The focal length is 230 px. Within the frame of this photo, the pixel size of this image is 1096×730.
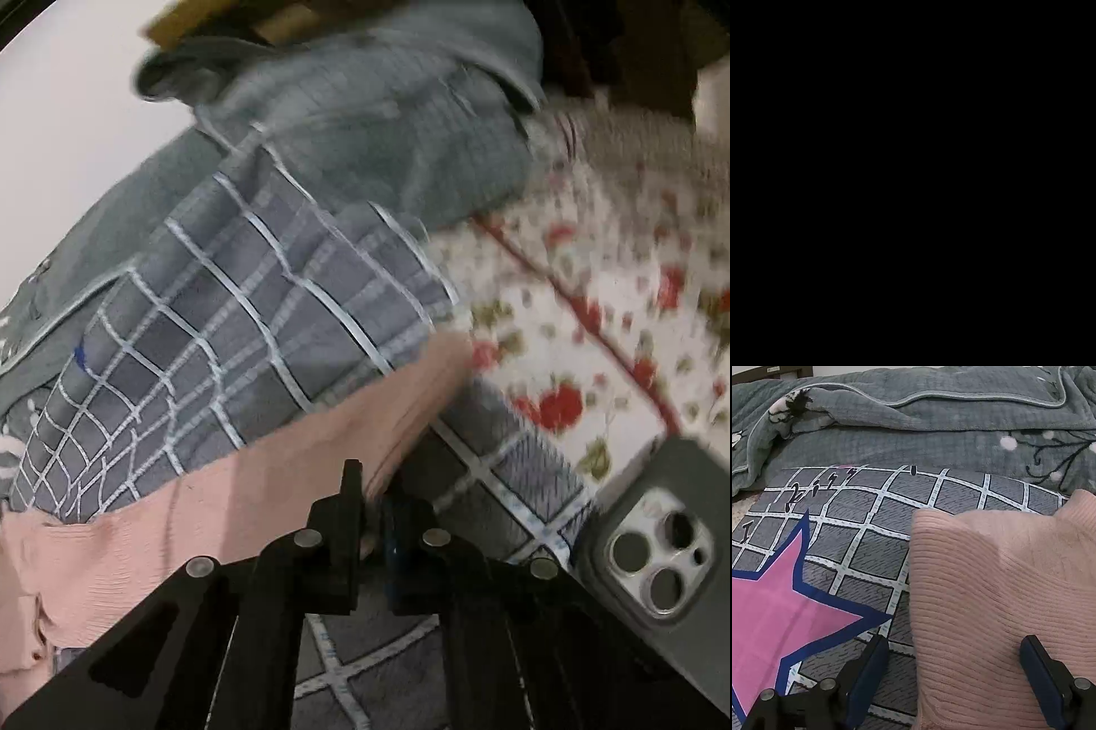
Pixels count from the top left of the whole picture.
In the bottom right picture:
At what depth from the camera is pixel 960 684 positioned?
0.086 metres

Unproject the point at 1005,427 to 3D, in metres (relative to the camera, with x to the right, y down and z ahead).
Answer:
(0.096, -0.143, 0.219)

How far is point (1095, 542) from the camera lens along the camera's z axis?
154 mm

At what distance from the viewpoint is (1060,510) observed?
0.188m

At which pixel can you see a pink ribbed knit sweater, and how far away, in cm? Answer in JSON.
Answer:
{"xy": [1050, 604], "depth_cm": 11.7}

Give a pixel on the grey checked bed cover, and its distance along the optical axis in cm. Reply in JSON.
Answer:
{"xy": [870, 530], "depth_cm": 17.2}

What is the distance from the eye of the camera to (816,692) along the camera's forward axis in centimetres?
6.4

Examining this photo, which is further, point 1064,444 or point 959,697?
point 1064,444

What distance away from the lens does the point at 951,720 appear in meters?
0.072

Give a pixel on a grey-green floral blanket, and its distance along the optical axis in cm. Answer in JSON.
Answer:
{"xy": [958, 423], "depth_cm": 22.7}

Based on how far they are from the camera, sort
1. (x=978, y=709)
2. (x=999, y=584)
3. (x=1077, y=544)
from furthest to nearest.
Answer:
(x=1077, y=544), (x=999, y=584), (x=978, y=709)

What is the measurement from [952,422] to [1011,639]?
0.229 meters

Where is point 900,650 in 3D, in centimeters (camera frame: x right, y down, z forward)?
(-0.9, 5.4, 11.2)

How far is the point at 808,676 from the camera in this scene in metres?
0.097

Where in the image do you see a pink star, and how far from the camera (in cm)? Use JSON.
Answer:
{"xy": [770, 618], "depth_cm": 12.4}

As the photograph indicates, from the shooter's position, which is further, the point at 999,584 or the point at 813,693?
the point at 999,584

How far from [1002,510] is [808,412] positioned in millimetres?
277

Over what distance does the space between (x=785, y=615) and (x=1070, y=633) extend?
17.7cm

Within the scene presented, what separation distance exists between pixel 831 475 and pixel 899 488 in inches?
3.17

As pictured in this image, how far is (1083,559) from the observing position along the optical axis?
141 mm

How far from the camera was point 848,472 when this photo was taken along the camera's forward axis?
0.220m
